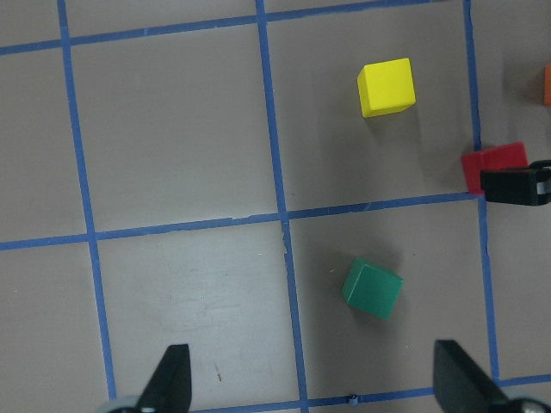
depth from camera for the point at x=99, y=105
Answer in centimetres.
Roughly 48.5 cm.
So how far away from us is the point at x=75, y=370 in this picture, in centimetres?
Roughly 50.3 cm.
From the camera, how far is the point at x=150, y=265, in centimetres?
Roughly 49.5 cm.
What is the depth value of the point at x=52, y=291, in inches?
Roughly 19.6 in.
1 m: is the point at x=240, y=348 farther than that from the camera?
No.
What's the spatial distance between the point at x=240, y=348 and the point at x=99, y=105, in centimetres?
Roughly 34.6 cm.
